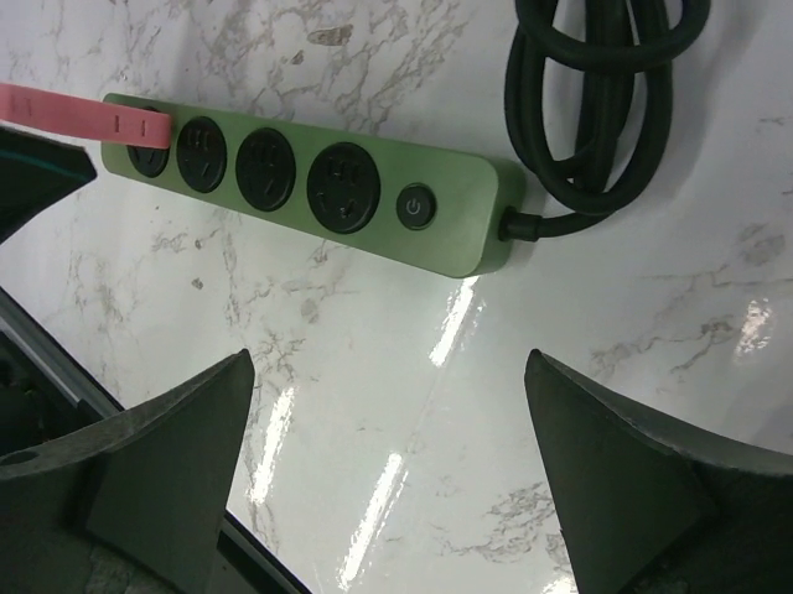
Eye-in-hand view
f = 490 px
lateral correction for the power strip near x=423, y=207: right
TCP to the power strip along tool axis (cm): 6.2
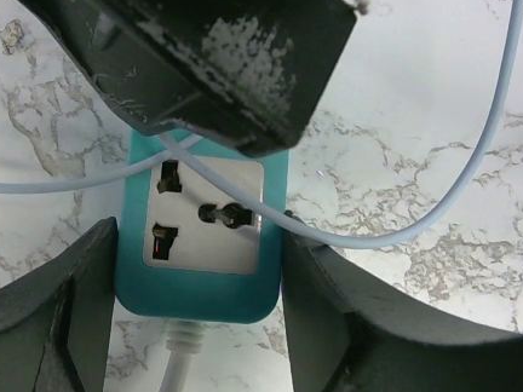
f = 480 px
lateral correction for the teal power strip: left
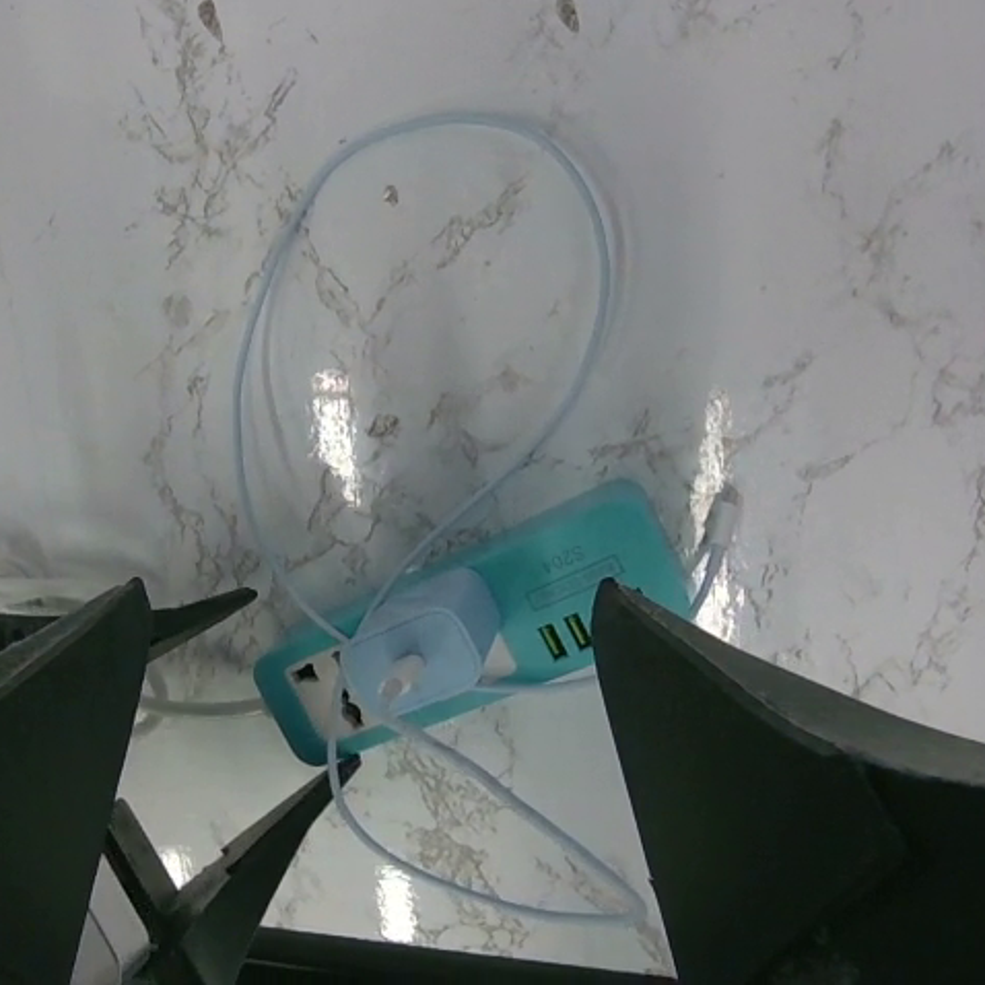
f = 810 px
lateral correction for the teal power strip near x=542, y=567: right
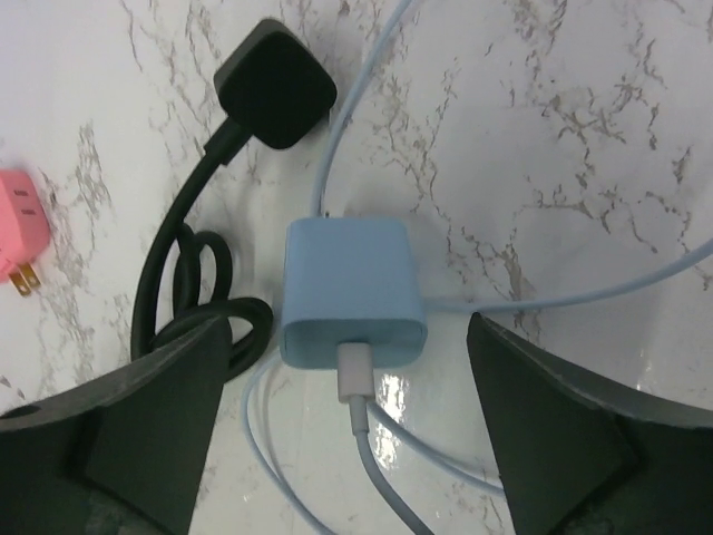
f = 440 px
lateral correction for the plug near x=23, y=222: left
